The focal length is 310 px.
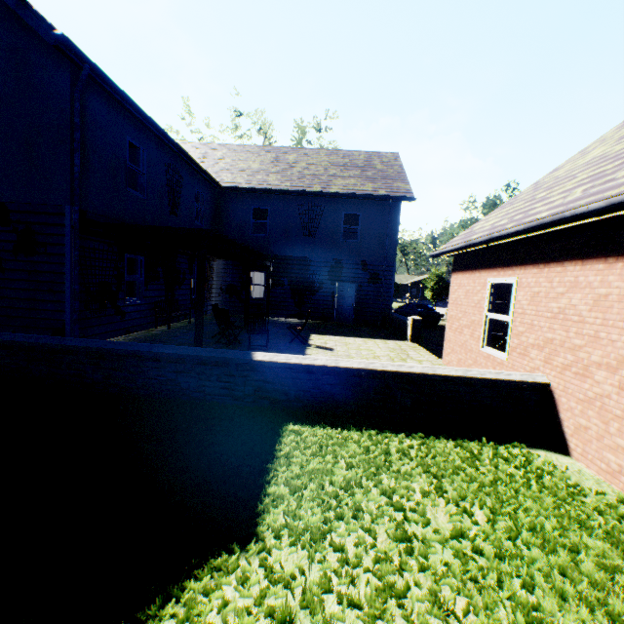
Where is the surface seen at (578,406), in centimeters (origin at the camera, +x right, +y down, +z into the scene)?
(364, 128, 426)

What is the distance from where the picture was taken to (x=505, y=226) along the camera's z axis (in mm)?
6020

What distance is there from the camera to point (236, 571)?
2184mm

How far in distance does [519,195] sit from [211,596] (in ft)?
34.8

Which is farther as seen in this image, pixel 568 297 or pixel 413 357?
pixel 413 357

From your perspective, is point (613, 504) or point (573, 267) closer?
point (613, 504)

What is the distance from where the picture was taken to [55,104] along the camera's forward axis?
7.30m

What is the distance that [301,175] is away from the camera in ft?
59.8

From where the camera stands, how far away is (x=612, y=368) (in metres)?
3.80

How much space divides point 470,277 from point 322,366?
16.3 ft

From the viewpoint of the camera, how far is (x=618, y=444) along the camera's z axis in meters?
3.66

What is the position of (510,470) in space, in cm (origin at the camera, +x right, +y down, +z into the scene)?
(241, 193, 379)

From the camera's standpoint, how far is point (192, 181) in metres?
14.0

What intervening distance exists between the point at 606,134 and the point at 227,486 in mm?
12403

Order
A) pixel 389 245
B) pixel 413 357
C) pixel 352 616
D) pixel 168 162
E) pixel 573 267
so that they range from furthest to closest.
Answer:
pixel 389 245, pixel 168 162, pixel 413 357, pixel 573 267, pixel 352 616

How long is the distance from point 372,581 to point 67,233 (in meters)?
9.12

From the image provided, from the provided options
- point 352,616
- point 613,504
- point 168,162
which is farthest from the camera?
point 168,162

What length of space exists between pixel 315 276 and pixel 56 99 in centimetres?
1213

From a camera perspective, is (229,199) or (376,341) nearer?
(376,341)

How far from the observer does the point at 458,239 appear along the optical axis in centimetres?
853

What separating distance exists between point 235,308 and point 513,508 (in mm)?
16061

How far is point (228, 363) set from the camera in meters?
5.03

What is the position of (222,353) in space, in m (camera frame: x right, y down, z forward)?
(-1.45, 0.67, 5.07)
